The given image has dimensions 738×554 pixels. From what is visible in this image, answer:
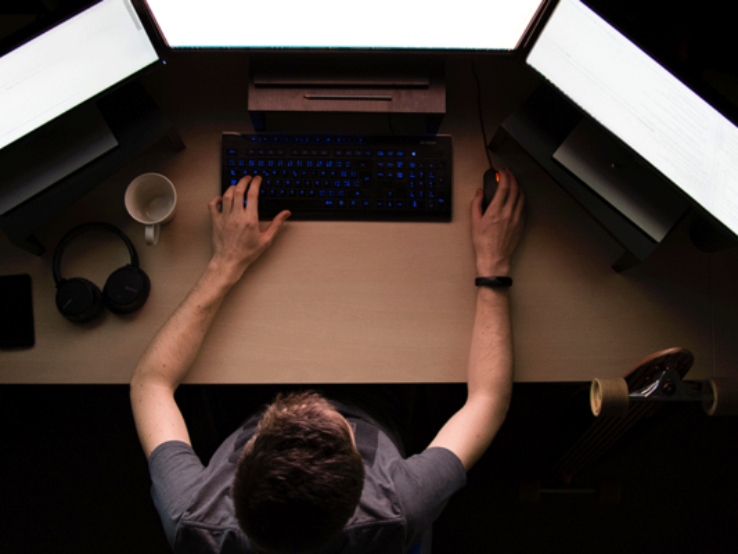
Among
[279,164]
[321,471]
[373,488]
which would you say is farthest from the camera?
[279,164]

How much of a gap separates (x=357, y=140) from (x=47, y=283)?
0.67 meters

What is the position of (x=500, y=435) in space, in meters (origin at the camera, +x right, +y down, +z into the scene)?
(0.34, 0.41, 1.41)

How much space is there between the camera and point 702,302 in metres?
1.07

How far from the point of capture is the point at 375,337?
1.03 meters

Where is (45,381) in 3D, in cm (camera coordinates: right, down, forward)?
(-61, 20, 99)

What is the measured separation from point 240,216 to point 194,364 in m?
0.30

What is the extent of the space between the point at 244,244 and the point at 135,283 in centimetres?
22

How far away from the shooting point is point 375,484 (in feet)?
2.93

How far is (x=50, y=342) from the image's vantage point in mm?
995

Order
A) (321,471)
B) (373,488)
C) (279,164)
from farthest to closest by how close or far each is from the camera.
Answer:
(279,164), (373,488), (321,471)

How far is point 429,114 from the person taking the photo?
1009mm

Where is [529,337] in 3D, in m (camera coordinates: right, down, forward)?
(0.31, 0.12, 1.05)

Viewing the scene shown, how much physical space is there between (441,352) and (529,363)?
173 millimetres

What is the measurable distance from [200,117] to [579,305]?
848 millimetres

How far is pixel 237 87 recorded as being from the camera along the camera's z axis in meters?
1.09

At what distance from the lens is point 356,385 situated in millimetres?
1243

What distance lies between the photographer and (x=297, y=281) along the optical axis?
1.04 metres

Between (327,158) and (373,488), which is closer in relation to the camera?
(373,488)

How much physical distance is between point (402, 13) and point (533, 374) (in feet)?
2.28

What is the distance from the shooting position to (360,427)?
1032 millimetres
